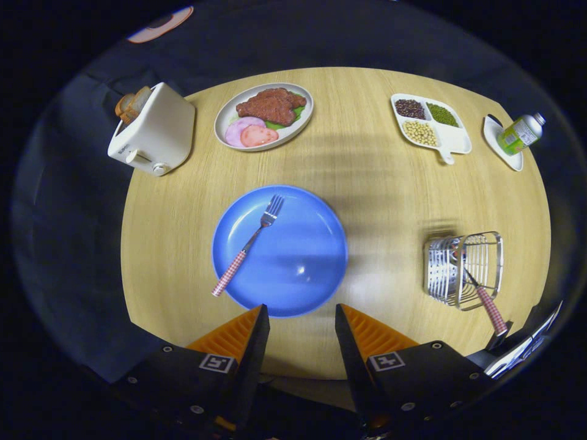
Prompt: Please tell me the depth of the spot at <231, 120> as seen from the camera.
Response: 14 in

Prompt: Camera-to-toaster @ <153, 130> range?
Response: 10 in

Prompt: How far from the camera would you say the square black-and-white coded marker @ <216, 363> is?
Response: 2 in

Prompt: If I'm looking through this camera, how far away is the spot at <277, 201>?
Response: 12 in

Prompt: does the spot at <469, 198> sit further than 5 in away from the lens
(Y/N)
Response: Y

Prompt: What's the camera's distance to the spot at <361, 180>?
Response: 11 in

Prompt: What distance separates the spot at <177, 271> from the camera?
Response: 13 in

